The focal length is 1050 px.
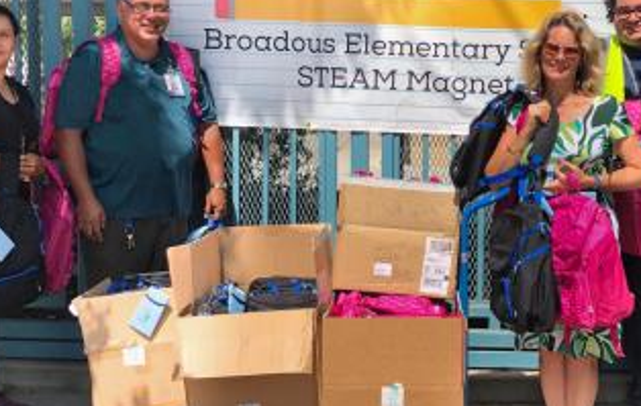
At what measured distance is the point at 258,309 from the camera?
13.0ft

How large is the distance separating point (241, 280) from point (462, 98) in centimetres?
139

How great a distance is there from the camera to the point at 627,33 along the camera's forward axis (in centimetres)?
435

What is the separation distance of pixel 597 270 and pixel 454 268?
0.53 metres

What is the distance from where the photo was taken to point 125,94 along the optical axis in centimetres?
448

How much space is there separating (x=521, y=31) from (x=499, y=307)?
5.09 ft

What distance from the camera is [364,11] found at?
491 centimetres

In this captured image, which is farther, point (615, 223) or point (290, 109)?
point (290, 109)

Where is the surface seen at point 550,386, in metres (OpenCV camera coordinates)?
(0.91, 0.73, 4.13)

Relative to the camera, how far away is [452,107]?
194 inches

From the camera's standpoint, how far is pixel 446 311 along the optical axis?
12.8 feet

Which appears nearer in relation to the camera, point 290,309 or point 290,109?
point 290,309

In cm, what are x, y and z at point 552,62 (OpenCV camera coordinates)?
(85, -52, 383)

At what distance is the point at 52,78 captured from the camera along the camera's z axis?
462 cm

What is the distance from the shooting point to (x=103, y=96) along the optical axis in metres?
4.48

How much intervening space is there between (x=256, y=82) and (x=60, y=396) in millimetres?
1814

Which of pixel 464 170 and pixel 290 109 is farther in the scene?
pixel 290 109

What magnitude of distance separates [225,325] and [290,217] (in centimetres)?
144

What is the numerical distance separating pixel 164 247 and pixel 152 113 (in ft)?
1.95

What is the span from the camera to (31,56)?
17.1ft

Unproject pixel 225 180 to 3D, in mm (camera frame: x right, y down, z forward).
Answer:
(-432, -103, 4870)
